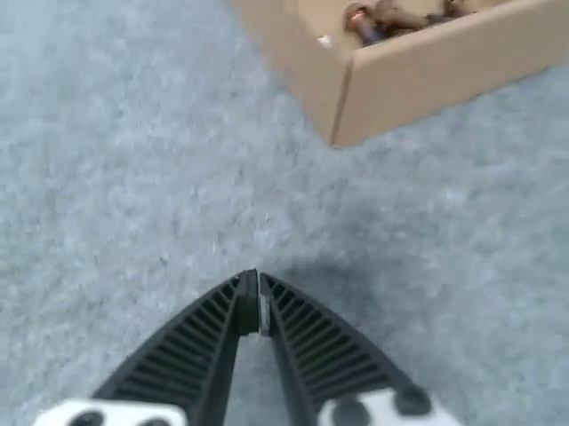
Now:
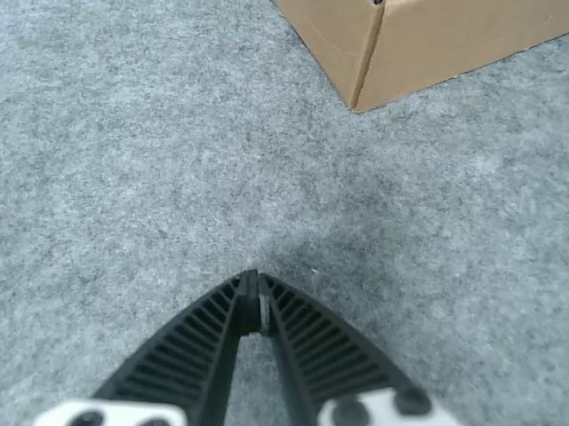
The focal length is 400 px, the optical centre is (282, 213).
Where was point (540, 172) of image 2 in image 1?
[505, 202]
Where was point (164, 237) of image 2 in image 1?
[165, 265]
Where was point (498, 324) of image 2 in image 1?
[472, 338]
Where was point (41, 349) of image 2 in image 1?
[51, 368]
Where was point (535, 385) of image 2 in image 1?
[507, 394]
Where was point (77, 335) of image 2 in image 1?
[85, 356]
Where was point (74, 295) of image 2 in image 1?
[81, 319]
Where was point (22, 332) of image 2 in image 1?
[34, 354]
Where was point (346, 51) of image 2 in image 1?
[327, 97]
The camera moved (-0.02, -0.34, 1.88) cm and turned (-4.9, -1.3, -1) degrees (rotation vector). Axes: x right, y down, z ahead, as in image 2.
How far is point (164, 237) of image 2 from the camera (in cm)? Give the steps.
Same point in image 1: (165, 265)
Lens distortion: small
Corrected for the turn = (165, 265) rotated by (4.9, 1.3, 1) degrees = (175, 228)
Parallax in x = 175 - 164 = 11 px
Pixels from centre = 175 - 282 = -107 px
Depth = (focal length * move right - pixels from centre * move ahead) / parallax = (400 * (-0.02) - (-107) * 1.88) / 11 = (-8 - (-201.16)) / 11 = 193.16 / 11 = 17.6 cm
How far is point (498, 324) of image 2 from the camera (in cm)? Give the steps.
Same point in image 1: (472, 338)
Lens distortion: small
Corrected for the turn = (472, 338) rotated by (4.9, 1.3, 1) degrees = (477, 306)
Parallax in x = 477 - 498 = -21 px
Pixels from centre = 477 - 282 = 195 px
Depth = (focal length * move right - pixels from centre * move ahead) / parallax = (400 * (-0.02) - 195 * 1.88) / (-21) = (-8 - 366.6) / (-21) = -374.6 / (-21) = 17.8 cm
